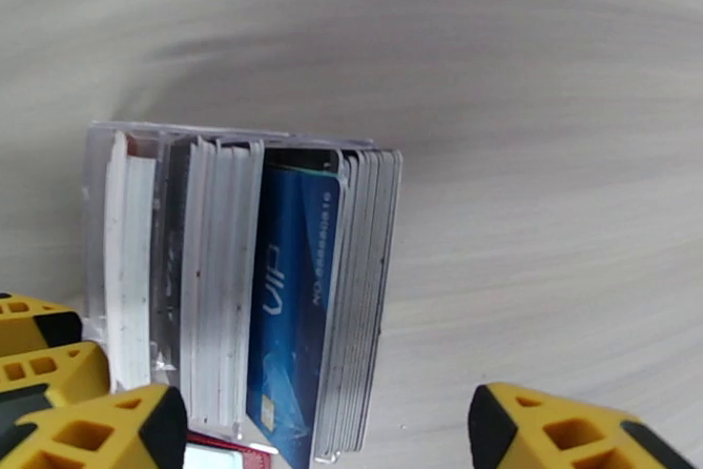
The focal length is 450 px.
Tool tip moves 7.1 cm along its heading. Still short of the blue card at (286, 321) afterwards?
No.
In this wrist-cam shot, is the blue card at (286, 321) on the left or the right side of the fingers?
Left.
